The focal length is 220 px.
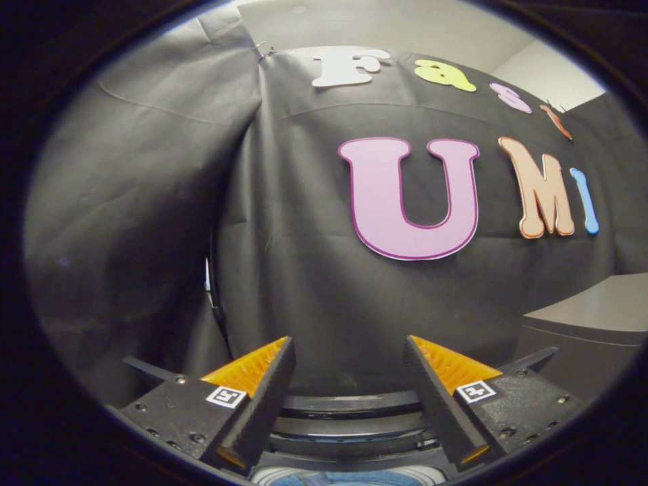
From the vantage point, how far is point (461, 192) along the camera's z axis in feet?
1.23

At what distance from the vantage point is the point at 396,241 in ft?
1.30

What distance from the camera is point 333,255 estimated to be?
0.41m

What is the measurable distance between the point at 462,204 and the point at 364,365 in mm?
419

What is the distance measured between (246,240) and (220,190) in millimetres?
131

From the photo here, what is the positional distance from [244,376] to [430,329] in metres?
0.39

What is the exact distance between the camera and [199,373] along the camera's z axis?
0.29 m

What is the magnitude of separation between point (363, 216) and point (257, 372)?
36.5 cm

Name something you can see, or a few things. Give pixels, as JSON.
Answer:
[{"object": "washer", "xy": [350, 405]}, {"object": "grey worktop", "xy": [603, 307]}]

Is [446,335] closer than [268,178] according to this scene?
Yes

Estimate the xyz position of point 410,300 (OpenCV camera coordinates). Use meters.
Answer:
(0.160, 0.123, 0.380)

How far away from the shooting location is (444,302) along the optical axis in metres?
0.37

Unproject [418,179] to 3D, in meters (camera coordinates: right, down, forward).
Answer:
(0.186, -0.148, 0.398)

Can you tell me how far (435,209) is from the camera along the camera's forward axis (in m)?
0.39

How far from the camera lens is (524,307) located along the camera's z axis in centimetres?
32.1

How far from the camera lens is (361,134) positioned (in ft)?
1.39
